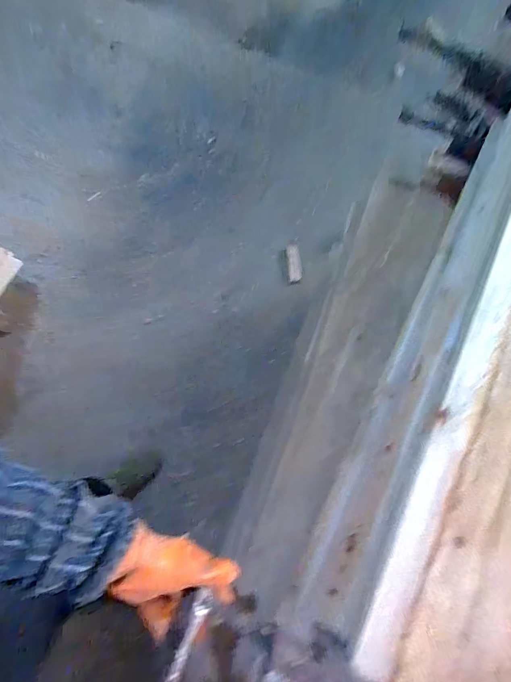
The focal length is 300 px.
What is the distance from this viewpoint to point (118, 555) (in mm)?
290

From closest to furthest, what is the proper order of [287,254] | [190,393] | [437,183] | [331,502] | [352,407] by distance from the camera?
[331,502] → [352,407] → [437,183] → [190,393] → [287,254]

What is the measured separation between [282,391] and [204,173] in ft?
3.155

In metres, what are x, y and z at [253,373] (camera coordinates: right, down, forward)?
(-0.008, 0.119, 1.100)

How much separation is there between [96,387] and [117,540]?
2.945 ft

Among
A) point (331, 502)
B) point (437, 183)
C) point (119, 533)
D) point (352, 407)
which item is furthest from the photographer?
point (437, 183)

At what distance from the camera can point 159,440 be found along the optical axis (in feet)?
3.394

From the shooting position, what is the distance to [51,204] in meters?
1.271

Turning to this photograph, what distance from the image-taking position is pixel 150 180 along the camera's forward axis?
1.264 m

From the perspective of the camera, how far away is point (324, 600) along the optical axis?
0.403 metres

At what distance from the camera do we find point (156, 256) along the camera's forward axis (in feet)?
3.942

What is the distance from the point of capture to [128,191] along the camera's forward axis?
4.167 feet

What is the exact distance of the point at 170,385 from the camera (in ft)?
3.655

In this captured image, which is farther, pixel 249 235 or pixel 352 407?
pixel 249 235

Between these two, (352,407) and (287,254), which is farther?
(287,254)

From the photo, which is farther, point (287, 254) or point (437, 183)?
point (287, 254)

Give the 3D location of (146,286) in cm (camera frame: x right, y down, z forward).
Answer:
(-42.7, -21.3, 119.0)

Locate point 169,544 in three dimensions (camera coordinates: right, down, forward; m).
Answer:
(-0.093, 0.219, 0.328)

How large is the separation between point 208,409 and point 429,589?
2.627ft

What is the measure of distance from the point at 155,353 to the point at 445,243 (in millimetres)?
958

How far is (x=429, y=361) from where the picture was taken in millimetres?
460

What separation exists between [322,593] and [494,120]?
956 mm

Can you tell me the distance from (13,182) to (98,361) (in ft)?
2.933
